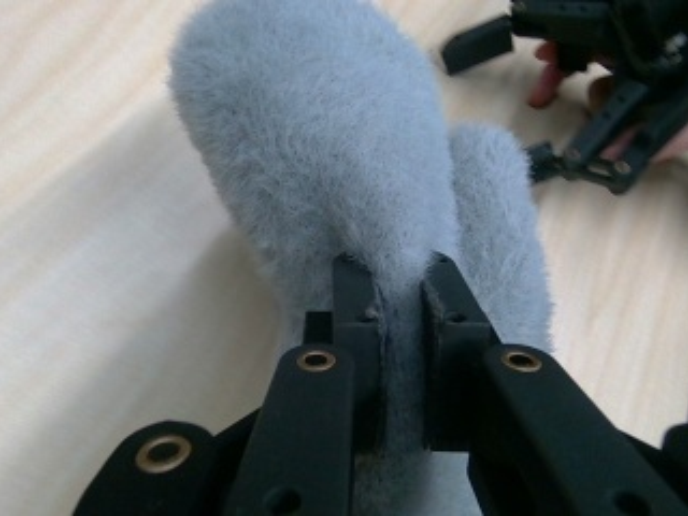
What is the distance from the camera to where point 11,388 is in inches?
6.26

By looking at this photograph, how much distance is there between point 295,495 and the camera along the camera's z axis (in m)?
0.05

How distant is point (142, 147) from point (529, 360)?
0.629 ft

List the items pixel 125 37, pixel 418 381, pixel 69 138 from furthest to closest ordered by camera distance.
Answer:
1. pixel 125 37
2. pixel 69 138
3. pixel 418 381

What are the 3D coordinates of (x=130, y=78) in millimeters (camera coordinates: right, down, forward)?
(-101, -85, 220)

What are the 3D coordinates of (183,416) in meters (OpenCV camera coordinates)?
(-0.059, 0.058, 0.171)

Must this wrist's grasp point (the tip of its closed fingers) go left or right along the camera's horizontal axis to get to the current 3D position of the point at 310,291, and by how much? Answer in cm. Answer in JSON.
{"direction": "left", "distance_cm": 1.9}

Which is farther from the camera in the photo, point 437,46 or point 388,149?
point 437,46

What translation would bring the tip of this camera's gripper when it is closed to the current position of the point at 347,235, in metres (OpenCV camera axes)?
(-0.010, -0.012, -0.012)

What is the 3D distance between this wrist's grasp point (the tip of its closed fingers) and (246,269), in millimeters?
101

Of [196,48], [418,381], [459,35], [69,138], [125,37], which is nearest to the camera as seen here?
[418,381]

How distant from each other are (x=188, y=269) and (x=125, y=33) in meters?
0.13

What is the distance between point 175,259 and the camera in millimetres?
193

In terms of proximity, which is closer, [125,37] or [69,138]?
[69,138]

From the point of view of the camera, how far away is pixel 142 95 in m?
0.22

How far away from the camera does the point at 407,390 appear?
0.09 meters

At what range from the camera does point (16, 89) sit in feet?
0.66

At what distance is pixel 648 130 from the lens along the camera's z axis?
210 mm

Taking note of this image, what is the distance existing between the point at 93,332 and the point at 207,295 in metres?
0.04

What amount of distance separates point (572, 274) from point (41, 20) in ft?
0.96

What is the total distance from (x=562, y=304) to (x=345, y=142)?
0.607 feet

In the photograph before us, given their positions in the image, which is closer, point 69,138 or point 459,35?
point 69,138

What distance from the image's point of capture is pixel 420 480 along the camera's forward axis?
91mm

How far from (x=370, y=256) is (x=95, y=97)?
0.18m

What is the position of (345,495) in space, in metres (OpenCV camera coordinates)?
(0.000, 0.024, 0.047)

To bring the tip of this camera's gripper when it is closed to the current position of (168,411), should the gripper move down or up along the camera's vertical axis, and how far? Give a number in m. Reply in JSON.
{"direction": "down", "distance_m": 0.049}

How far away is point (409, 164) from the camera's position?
106mm
